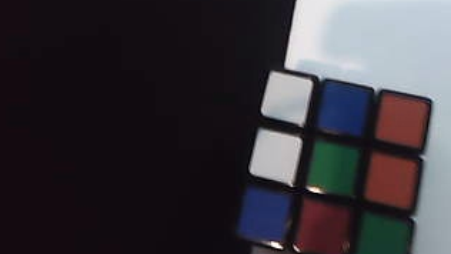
How wide is the cube near (x=334, y=169), for grasping purposes? I need it in centimeters. Answer in JSON.
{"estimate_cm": 1.5}

Looking at this photo, what's the depth of the cube near (x=334, y=169)? I need it in centimeters. Answer in JSON.
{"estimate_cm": 21.0}

